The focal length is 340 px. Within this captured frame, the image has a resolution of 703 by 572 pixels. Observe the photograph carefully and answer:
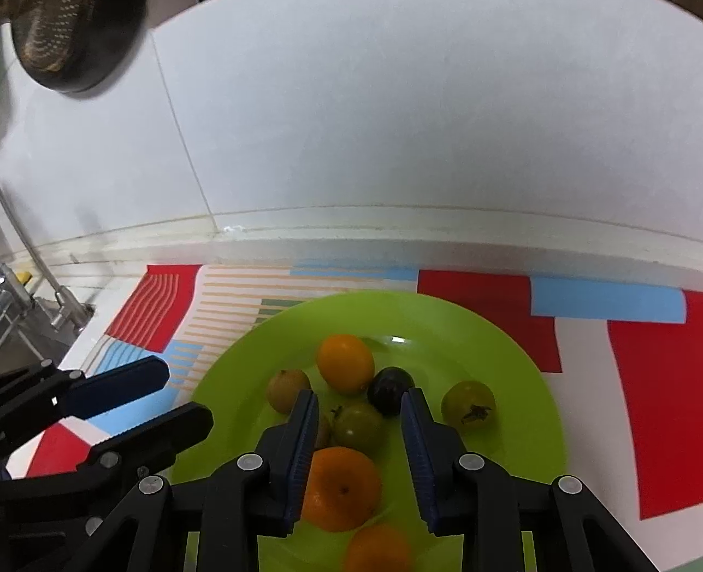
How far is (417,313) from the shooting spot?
8.60 inches

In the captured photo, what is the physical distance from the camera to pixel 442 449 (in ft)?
0.255

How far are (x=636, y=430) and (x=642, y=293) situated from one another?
0.117m

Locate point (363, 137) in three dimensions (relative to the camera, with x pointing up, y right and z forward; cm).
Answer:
(10.1, 0.8, 21.3)

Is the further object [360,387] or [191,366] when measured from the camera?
[191,366]

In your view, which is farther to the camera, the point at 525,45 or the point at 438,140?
the point at 438,140

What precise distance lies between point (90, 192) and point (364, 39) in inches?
13.66

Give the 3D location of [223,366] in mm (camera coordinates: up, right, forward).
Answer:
(-52, -85, 207)

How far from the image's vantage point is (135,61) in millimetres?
189

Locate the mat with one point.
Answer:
(683, 397)

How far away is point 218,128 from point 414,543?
11.71 inches

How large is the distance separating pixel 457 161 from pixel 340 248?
11.1 centimetres

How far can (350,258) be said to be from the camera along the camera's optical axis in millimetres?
266

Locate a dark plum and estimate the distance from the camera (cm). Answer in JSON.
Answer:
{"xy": [389, 390], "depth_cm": 17.0}

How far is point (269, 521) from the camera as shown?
0.196 ft

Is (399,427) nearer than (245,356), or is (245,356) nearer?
(399,427)

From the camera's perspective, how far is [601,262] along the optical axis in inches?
8.06

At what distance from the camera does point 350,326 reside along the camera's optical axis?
8.83 inches

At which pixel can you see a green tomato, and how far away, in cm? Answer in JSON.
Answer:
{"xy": [358, 427], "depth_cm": 15.5}

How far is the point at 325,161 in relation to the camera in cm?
23.2

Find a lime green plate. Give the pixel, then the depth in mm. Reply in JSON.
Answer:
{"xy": [513, 369], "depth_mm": 174}
